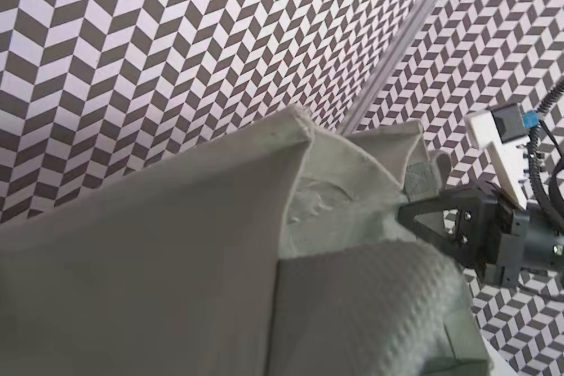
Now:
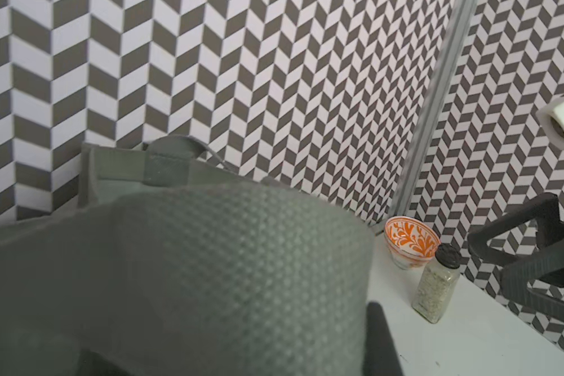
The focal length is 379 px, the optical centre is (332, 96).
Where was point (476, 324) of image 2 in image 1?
hidden
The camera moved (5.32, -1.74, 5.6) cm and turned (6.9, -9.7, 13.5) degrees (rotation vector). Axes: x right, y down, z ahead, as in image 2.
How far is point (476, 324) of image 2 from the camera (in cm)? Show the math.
Same point in image 1: hidden, so can't triangulate
Depth ≈ 65.5 cm
